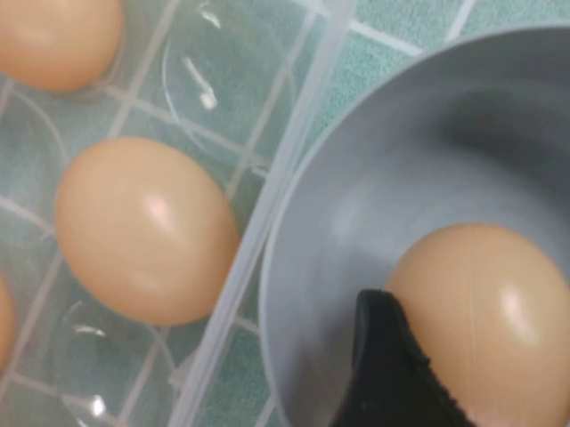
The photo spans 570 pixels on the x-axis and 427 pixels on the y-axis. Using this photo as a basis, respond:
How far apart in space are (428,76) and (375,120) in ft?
0.05

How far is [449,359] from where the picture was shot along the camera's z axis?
10.3 centimetres

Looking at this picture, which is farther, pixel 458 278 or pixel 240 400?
pixel 240 400

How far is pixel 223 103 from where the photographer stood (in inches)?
6.59

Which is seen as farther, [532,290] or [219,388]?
[219,388]

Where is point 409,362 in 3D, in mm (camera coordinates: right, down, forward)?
(19, 22, 82)

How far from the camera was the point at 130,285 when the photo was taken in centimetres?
13.3

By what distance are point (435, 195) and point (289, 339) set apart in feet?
0.20

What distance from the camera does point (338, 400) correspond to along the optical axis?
5.59 inches

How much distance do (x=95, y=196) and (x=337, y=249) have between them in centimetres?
6.6

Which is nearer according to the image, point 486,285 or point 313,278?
point 486,285

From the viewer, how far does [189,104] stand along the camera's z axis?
6.65 inches

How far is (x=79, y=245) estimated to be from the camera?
0.436ft

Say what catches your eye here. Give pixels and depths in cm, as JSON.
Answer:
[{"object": "egg", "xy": [486, 325], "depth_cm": 10.3}]

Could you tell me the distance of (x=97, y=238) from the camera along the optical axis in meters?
0.13

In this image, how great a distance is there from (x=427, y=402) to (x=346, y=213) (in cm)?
8.7

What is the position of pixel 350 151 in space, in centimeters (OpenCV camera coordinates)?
(1.6, -1.7, 13.4)

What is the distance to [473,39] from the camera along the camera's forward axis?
0.11m
